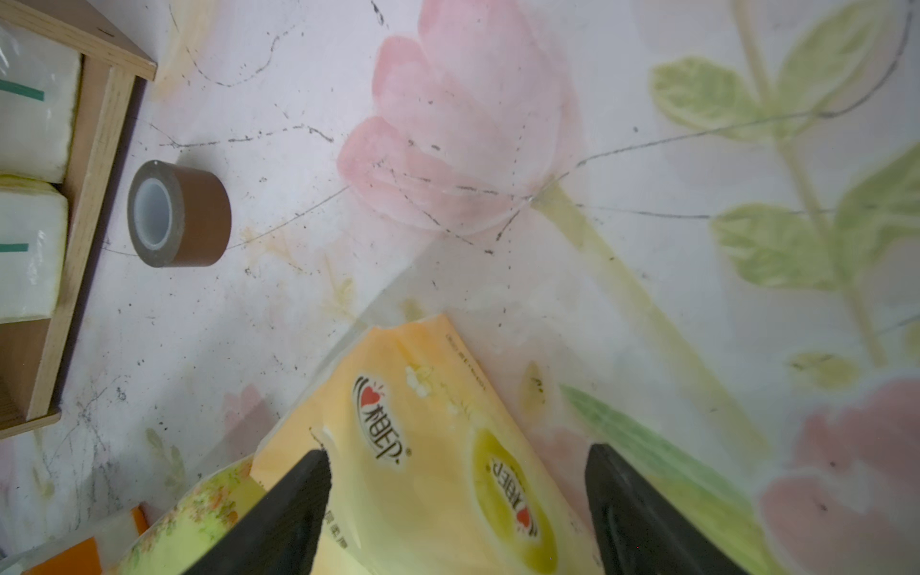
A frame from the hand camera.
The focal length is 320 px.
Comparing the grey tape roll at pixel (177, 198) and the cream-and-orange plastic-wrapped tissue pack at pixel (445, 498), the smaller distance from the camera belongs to the cream-and-orange plastic-wrapped tissue pack.
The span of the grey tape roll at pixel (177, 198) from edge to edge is 6.0cm.
